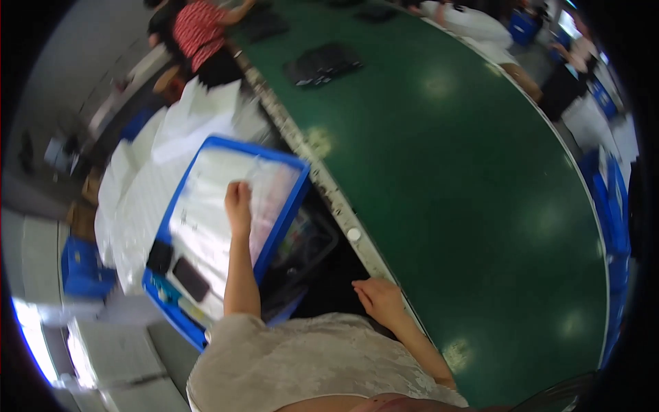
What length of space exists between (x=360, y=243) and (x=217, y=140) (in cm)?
54.3

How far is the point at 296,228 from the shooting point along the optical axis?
0.713 m

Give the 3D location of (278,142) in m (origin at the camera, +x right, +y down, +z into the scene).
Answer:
(-0.172, -0.260, 0.770)

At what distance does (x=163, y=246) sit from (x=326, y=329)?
0.575m

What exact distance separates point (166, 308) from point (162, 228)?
26.1 centimetres

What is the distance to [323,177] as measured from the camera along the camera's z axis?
516mm

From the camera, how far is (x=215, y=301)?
0.501m

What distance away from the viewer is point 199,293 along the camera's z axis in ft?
1.667

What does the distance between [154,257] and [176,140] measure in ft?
1.448

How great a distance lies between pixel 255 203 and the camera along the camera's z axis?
451 millimetres

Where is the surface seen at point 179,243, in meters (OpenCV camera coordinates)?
(-0.451, 0.107, 0.545)

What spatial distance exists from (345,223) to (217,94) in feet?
2.606

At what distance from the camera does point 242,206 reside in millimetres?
426

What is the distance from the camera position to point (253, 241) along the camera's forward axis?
0.453 meters

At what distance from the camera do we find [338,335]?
30.1cm

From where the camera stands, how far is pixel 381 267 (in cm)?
44.0

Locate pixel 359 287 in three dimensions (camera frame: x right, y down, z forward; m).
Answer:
(0.074, 0.160, 0.409)
